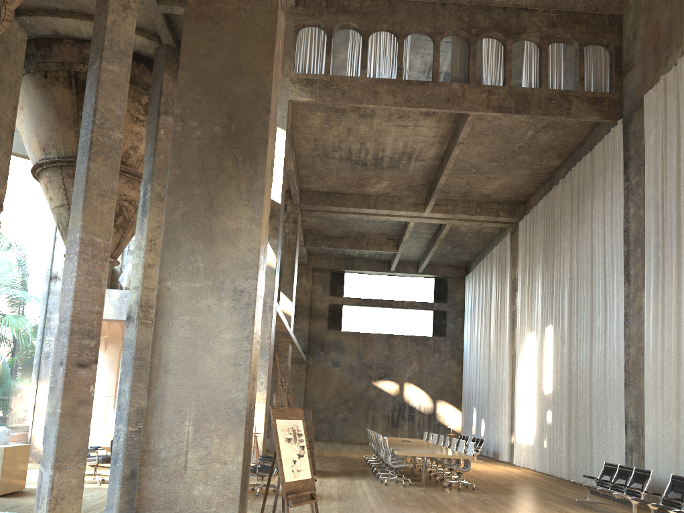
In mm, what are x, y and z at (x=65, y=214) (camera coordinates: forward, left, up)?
(8989, 4136, 615)

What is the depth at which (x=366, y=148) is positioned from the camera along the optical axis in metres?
18.2

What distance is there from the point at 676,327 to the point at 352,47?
9.84 meters

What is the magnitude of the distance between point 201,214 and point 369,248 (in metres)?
20.5

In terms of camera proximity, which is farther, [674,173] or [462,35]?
[462,35]

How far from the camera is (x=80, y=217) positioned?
19.2ft

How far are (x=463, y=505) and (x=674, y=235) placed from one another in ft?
21.2

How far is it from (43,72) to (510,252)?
17.6 m

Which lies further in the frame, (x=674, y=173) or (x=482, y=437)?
(x=482, y=437)

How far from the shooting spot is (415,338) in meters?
30.0

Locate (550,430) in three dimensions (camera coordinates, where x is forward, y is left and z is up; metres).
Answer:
(16.48, -6.02, -5.01)

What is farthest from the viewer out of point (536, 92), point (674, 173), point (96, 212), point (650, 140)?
point (536, 92)

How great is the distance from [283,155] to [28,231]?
159 ft

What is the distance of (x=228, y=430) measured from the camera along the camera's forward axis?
6.05 meters

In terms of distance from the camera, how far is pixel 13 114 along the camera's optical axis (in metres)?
8.08

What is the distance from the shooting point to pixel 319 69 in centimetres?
1523

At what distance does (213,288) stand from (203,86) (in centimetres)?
237

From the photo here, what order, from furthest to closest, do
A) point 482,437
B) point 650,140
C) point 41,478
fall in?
point 482,437
point 650,140
point 41,478

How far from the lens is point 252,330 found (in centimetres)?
633

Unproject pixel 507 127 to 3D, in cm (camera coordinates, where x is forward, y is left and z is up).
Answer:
(1646, -445, 343)

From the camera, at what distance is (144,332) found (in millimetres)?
7469

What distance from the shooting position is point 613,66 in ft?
49.4
